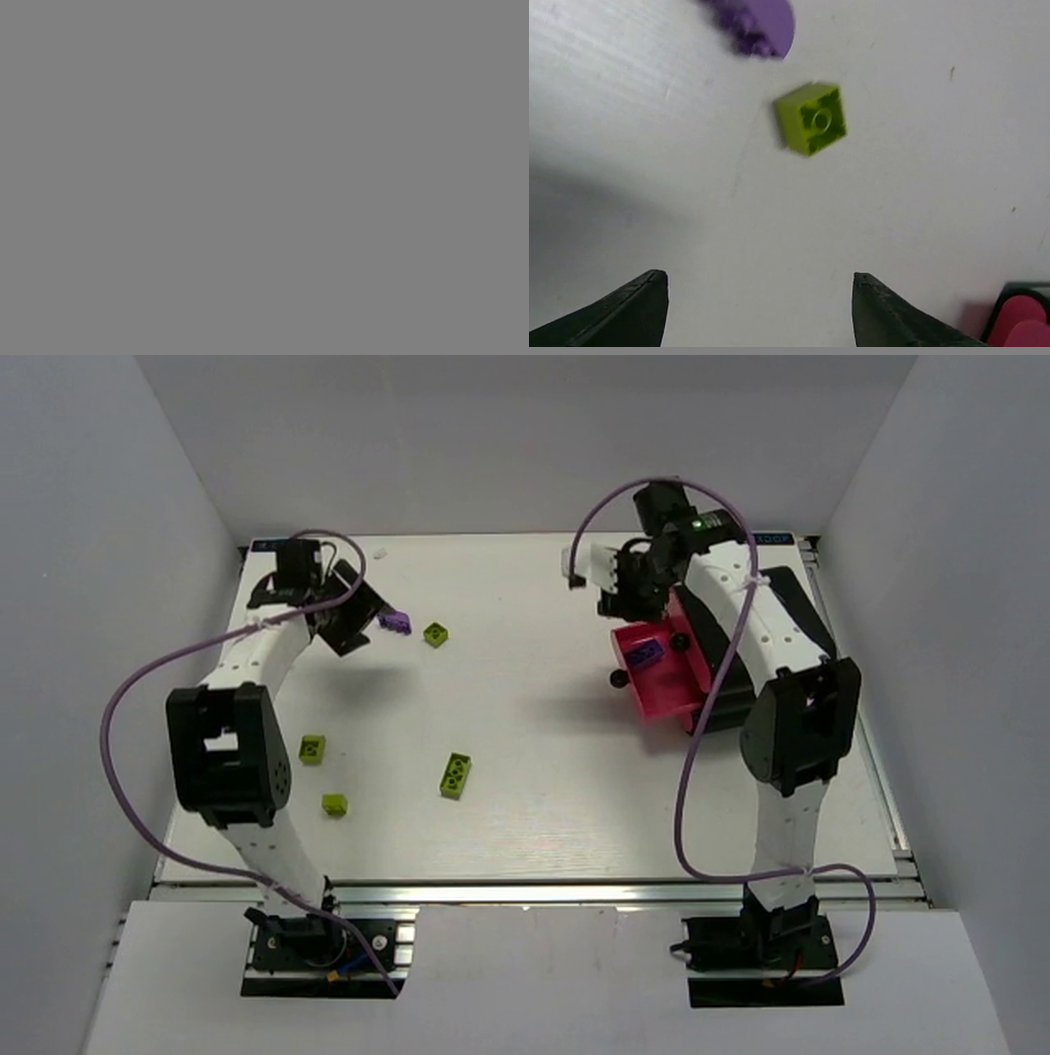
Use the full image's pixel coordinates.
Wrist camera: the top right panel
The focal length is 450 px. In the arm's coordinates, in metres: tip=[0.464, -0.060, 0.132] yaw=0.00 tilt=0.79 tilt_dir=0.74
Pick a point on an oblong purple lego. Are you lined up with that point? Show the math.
Oblong purple lego: pixel (743, 5)
Going straight down, the gripper lands at: (636, 199)
Gap right in the picture ≈ 0.047 m
Gap up in the picture ≈ 0.090 m
Picture right, in the arm's axes = (cos(yaw), sin(yaw)) = (cos(0.00), sin(0.00)) = (1.000, 0.000)
Picture up, in the arm's axes = (-sin(yaw), cos(yaw)) = (0.000, 1.000)
Move = gap right * picture right + gap up * picture up = 0.047 * (1.000, 0.000) + 0.090 * (0.000, 1.000) = (0.047, 0.090) m
New position = tip + move = (0.464, -0.060) + (0.047, 0.090) = (0.511, 0.030) m
Distance to move = sqrt(0.047^2 + 0.090^2) = 0.102 m
Lined up (within 0.02 m)? 0.102 >= 0.02, so no
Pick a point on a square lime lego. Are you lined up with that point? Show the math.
Square lime lego: pixel (811, 119)
Going straight down, the gripper lands at: (636, 199)
Gap right in the picture ≈ 0.095 m
Gap up in the picture ≈ 0.035 m
Picture right, in the arm's axes = (cos(yaw), sin(yaw)) = (cos(0.00), sin(0.00)) = (1.000, 0.000)
Picture up, in the arm's axes = (-sin(yaw), cos(yaw)) = (0.000, 1.000)
Move = gap right * picture right + gap up * picture up = 0.095 * (1.000, 0.000) + 0.035 * (0.000, 1.000) = (0.095, 0.035) m
New position = tip + move = (0.464, -0.060) + (0.095, 0.035) = (0.559, -0.025) m
Distance to move = sqrt(0.095^2 + 0.035^2) = 0.101 m
Lined up (within 0.02 m)? 0.101 >= 0.02, so no
